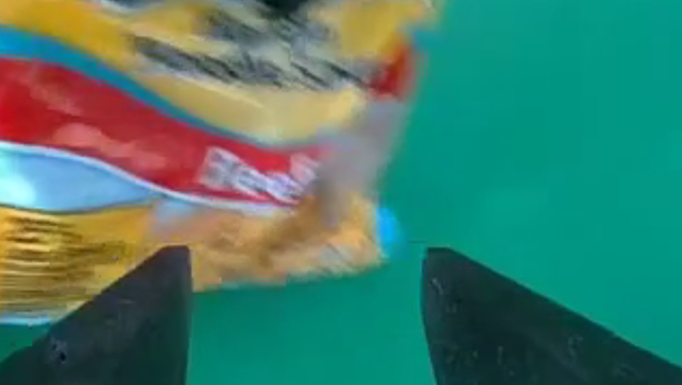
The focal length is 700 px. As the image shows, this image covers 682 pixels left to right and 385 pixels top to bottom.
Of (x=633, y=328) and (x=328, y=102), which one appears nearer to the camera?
(x=328, y=102)

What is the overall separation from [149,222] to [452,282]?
68 mm

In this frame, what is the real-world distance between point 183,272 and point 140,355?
0.076 feet

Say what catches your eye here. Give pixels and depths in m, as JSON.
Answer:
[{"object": "noodle packet", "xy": [177, 130], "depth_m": 0.133}]

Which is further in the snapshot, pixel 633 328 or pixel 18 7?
pixel 633 328

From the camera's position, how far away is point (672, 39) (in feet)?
0.804

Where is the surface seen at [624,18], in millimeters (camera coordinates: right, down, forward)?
(92, -57, 239)

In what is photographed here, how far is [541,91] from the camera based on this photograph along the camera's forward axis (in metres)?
0.230

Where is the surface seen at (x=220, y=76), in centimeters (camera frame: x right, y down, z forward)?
(-2.4, -2.3, 13.5)

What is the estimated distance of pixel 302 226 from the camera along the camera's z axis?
0.542ft

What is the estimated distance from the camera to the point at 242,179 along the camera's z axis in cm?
14.6

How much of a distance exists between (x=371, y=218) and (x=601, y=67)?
104mm

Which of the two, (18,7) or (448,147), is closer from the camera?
(18,7)

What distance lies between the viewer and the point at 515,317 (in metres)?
0.084

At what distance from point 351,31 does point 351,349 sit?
0.103 m

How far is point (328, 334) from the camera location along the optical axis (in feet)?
0.684

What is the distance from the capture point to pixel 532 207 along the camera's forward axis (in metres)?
0.230

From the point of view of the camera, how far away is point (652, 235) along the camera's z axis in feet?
0.802
